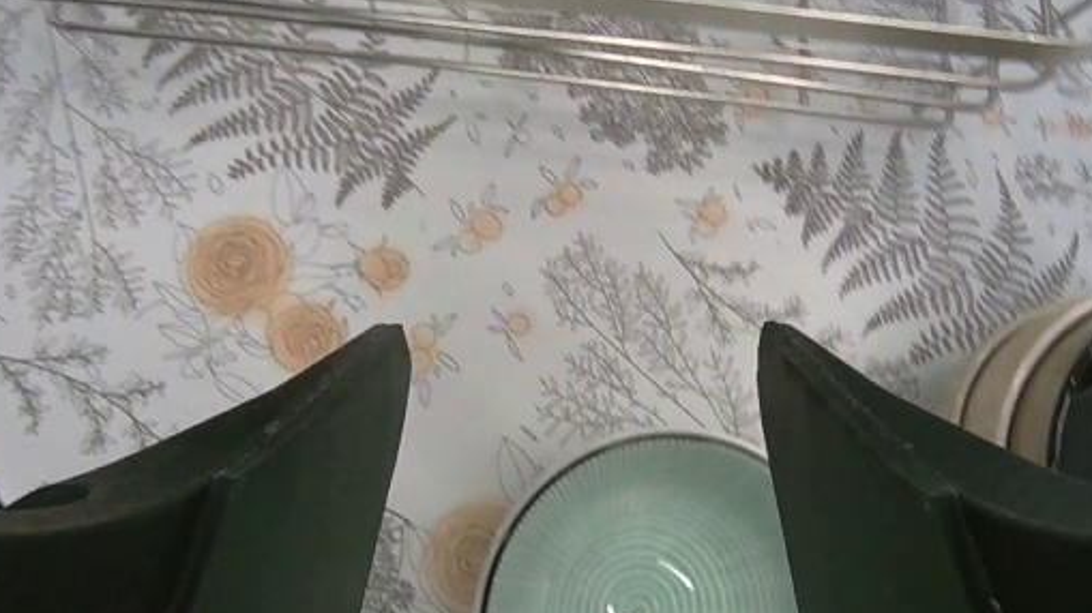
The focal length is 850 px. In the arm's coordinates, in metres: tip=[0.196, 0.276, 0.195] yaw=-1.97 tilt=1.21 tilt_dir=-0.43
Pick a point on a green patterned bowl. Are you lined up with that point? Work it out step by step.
Green patterned bowl: pixel (638, 607)
Where the gripper would land, going straight down: (550, 445)
Offset right in the image ≈ 0.030 m
Offset up in the image ≈ -0.055 m
Image right, in the arm's axes = (cos(yaw), sin(yaw)) = (cos(-1.97), sin(-1.97)) = (-0.389, -0.921)
Image up, in the arm's axes = (-sin(yaw), cos(yaw)) = (0.921, -0.389)
Move = offset right · image right + offset up · image up = 0.030 · (-0.389, -0.921) + (-0.055) · (0.921, -0.389) = (-0.062, -0.006) m
Target = tip + move = (0.196, 0.276) + (-0.062, -0.006) = (0.134, 0.270) m
Length of the move = √((-0.062)² + (-0.006)²) = 0.062 m
Lined up (within 0.02 m)? 0.062 ≥ 0.02, so no
